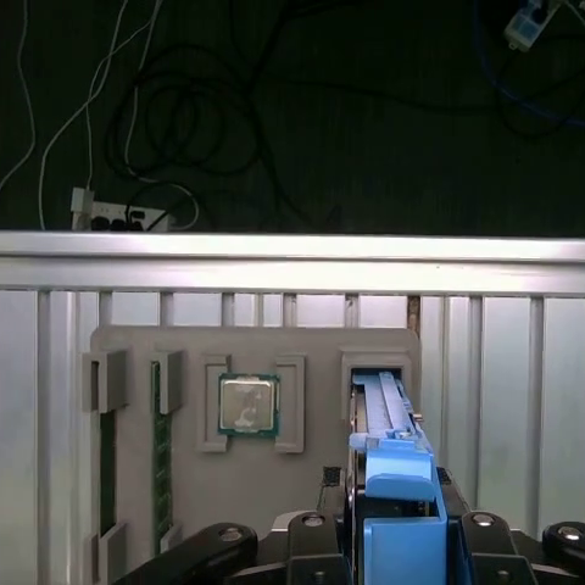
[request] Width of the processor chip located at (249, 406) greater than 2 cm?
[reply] yes
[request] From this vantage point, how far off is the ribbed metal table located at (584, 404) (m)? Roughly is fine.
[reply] approximately 0.31 m
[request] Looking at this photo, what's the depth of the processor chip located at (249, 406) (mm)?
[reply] approximately 291 mm
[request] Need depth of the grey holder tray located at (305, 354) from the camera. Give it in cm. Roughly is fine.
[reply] approximately 30 cm
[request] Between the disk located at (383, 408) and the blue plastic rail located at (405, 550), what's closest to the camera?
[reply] the blue plastic rail
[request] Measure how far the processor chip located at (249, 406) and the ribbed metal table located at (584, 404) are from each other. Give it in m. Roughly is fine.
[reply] approximately 0.21 m
